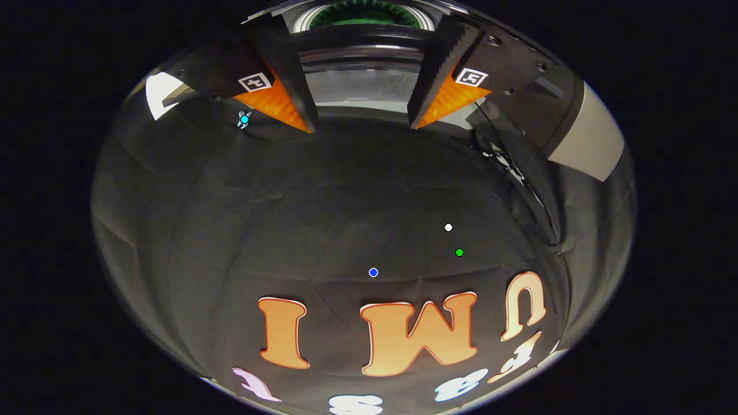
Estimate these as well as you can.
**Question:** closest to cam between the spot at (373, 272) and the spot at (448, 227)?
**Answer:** the spot at (373, 272)

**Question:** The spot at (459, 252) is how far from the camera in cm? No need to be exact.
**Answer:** 57 centimeters

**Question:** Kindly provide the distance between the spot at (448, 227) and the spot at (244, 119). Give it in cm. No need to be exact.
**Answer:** 127 centimeters

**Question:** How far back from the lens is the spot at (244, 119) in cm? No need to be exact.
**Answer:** 89 centimeters

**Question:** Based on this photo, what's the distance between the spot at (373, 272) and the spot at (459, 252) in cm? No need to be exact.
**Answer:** 31 centimeters

